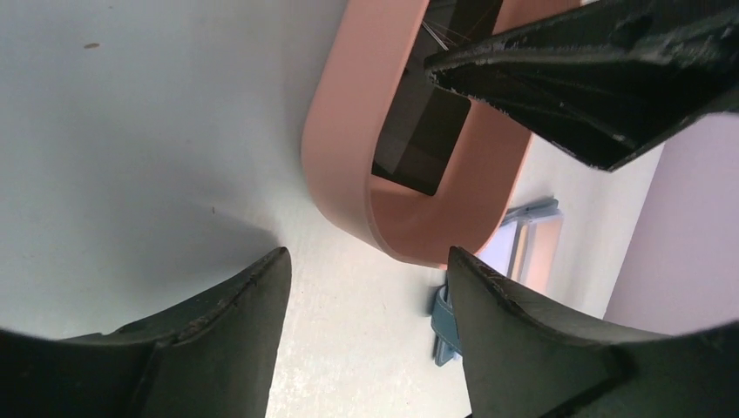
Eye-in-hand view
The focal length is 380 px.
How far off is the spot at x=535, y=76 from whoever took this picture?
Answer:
Roughly 124 millimeters
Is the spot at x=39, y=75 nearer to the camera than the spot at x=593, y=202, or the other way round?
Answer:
The spot at x=39, y=75
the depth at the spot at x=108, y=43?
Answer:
Roughly 96 millimeters
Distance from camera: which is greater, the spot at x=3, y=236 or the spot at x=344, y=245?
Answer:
The spot at x=344, y=245
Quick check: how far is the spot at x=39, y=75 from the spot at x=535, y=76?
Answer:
Roughly 139 millimeters
